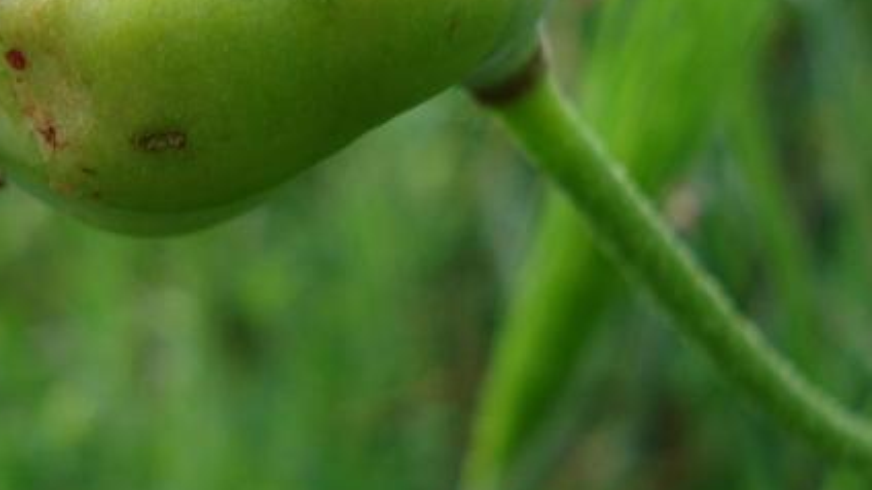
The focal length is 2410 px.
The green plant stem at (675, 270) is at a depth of 7.1 cm.
